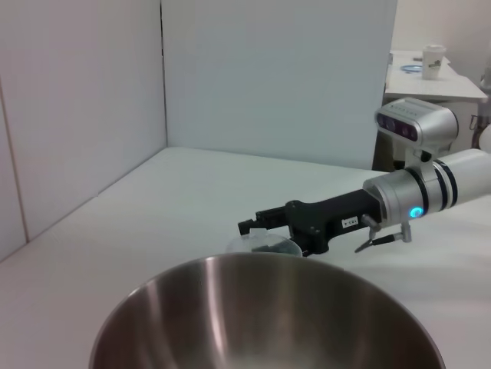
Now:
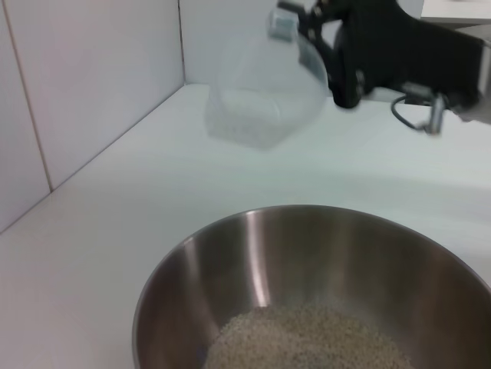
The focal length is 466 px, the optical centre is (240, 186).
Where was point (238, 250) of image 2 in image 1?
[199, 294]
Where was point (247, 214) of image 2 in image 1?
[206, 259]
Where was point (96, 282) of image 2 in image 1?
[64, 327]
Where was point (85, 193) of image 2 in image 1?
[61, 244]
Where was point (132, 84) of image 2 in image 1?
[114, 145]
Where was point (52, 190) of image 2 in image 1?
[28, 241]
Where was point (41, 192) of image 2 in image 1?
[17, 243]
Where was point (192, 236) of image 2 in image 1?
[154, 278]
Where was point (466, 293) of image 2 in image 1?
[402, 332]
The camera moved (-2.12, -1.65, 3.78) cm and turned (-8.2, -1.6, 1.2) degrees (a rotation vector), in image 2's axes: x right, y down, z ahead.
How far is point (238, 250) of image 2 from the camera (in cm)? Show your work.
Same point in image 1: (199, 294)
Lens distortion: small
Without the rotation = (199, 294) rotated by (8.2, 1.6, -1.2) degrees = (214, 226)
Shift in x = 214 − 238 = -24 px
Pixels from centre = 214 − 240 = -26 px
Depth = (focal length × move right − pixels from centre × move ahead) ÷ shift = (466 × (-2.12) − (-26) × 3.78) ÷ (-24) = (-987.92 − (-98.28)) ÷ (-24) = -889.64 ÷ (-24) = 37.1 cm
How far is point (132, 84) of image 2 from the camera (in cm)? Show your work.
Same point in image 1: (114, 145)
Lens distortion: small
Without the rotation = (114, 145) rotated by (8.2, 1.6, -1.2) degrees = (124, 80)
Shift in x = 124 − 132 = -8 px, too small to triangulate
Estimated depth ≈ 69.5 cm
